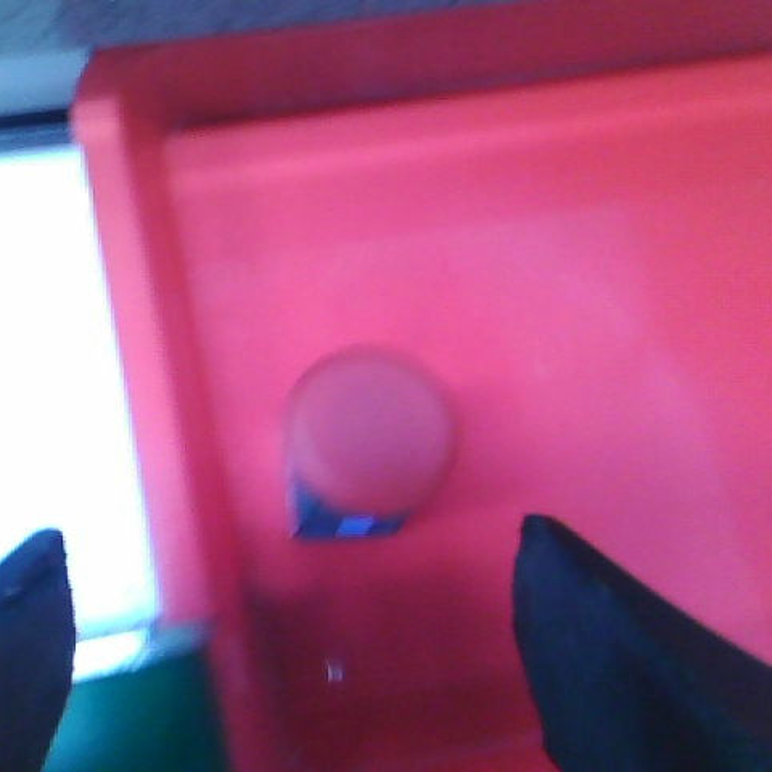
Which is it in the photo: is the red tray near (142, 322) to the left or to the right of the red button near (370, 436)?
Left.
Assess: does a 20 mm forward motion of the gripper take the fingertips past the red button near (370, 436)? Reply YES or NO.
NO.
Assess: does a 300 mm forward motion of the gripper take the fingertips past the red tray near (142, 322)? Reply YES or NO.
YES.
